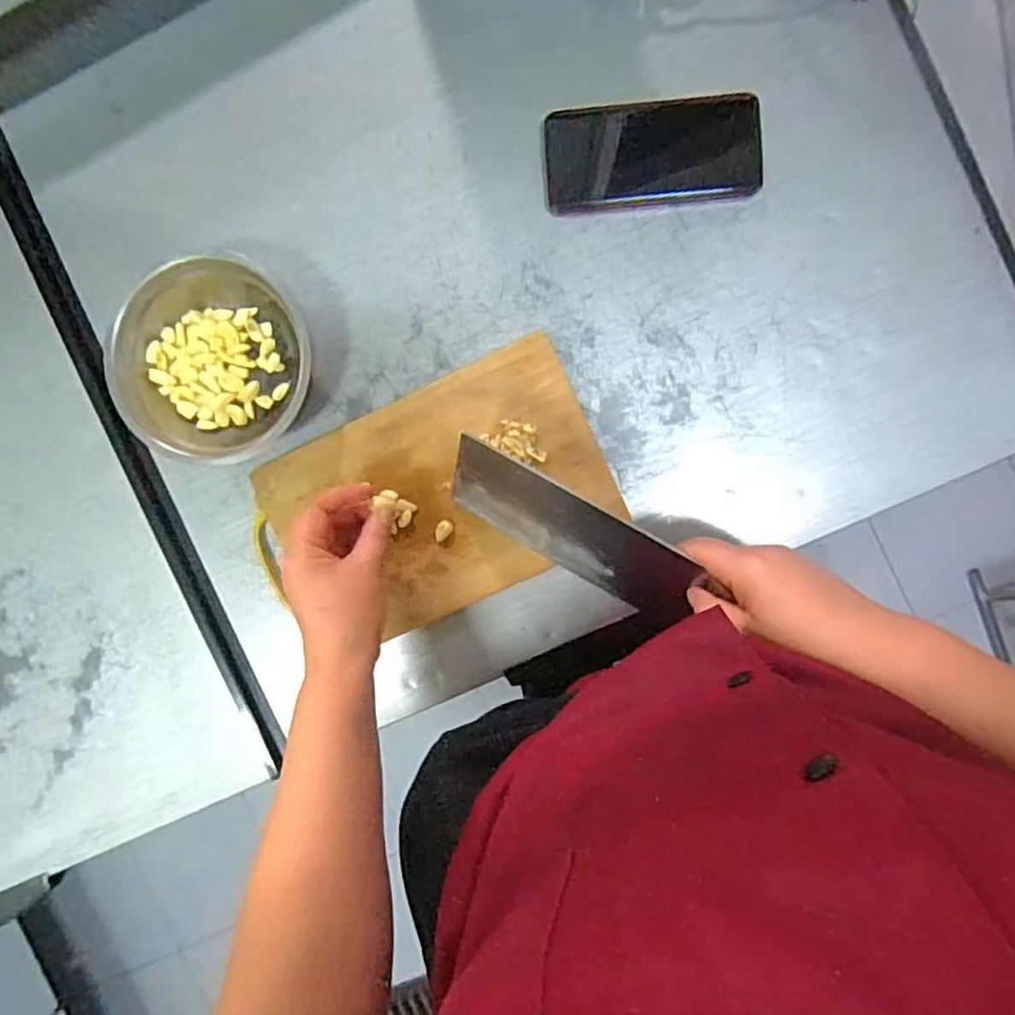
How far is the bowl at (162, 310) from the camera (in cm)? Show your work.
Edges: (209, 253), (209, 463)
True span ≈ 17.2 cm
Span in the image = 463 − 253 = 210 px
Focal length ≈ 640 px
Distance = focal length × true span / span in the image = 640 × 17.2 / 210 = 52.4 cm
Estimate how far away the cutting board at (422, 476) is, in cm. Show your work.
Edges: (271, 582), (590, 426)
True span ≈ 30.0 cm
Span in the image = √((590 − 271)² + (582 − 426)²) = 355 px
Distance = focal length × true span / span in the image = 640 × 30.0 / 355 = 54.1 cm
